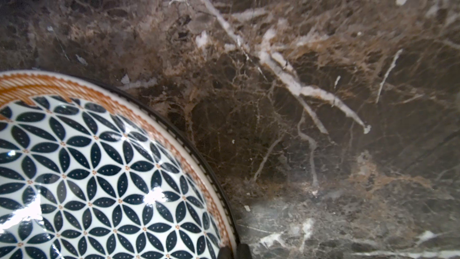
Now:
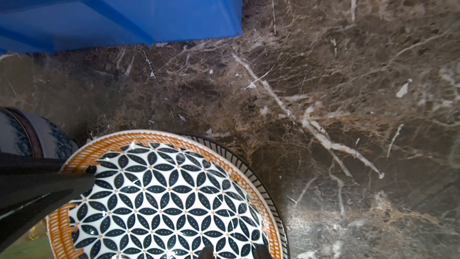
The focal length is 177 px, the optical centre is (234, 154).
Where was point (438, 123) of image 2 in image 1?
[450, 46]
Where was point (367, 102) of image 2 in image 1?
[354, 17]
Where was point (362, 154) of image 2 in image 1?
[343, 100]
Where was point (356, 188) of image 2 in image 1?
[333, 149]
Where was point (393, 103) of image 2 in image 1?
[390, 16]
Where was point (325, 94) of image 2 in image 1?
[291, 6]
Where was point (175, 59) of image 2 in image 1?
out of view
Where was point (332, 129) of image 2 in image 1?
[302, 65]
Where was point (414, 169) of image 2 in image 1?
[409, 117]
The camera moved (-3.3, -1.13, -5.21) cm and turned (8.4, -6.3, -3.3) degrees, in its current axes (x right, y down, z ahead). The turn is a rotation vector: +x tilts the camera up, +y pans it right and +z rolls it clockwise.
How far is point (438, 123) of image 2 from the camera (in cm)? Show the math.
Same point in image 1: (450, 46)
Lens distortion: small, but non-square pixels can throw off triangulation
Depth by eye ≈ 13.9 cm
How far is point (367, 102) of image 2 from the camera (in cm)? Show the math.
Same point in image 1: (354, 17)
Lens distortion: small, but non-square pixels can throw off triangulation
Depth by eye ≈ 15.1 cm
